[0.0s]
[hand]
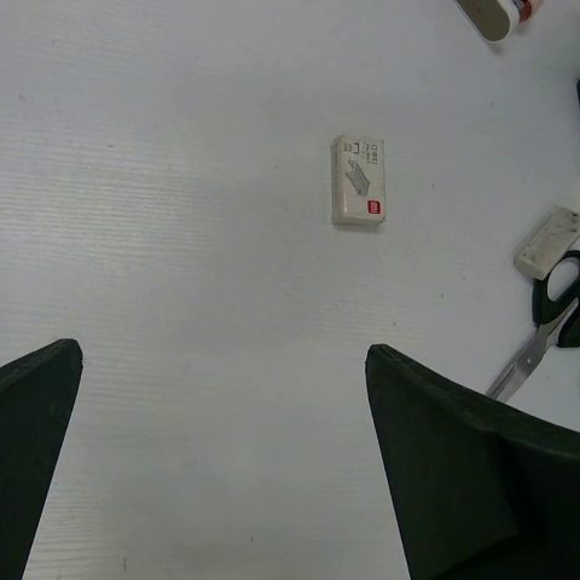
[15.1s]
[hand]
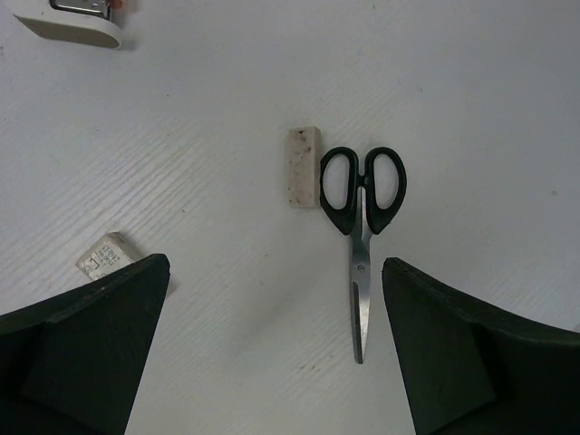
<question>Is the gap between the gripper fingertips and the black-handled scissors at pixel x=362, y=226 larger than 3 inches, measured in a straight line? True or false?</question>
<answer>True</answer>
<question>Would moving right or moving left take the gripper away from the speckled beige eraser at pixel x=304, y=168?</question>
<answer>Left</answer>
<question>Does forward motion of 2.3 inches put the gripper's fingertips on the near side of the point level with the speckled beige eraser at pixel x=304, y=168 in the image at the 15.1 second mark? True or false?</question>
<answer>True</answer>
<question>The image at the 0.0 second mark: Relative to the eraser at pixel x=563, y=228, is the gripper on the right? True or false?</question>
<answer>False</answer>
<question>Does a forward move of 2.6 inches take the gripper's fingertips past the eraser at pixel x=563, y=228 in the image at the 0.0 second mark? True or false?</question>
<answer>False</answer>
